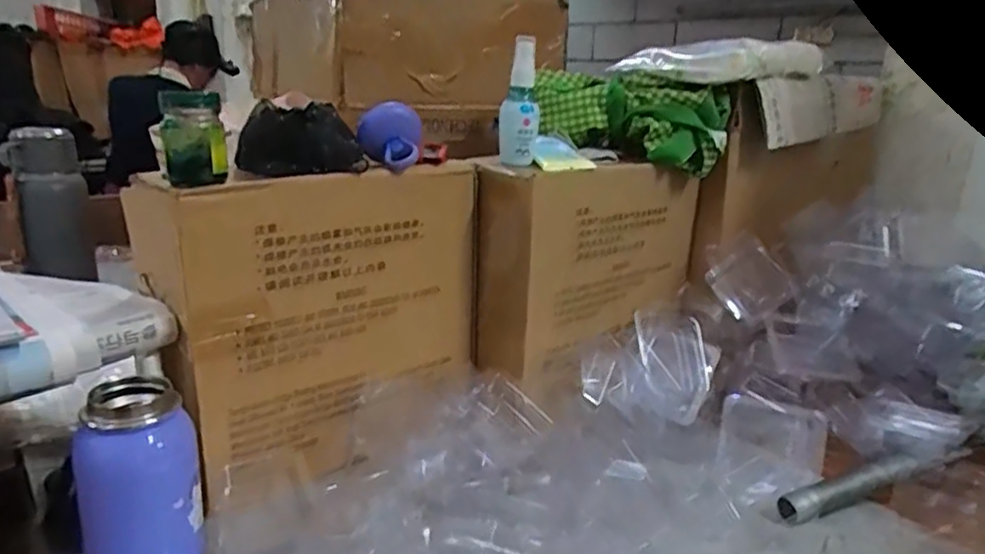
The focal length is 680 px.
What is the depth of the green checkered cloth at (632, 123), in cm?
75.3
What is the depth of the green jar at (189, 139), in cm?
48.9
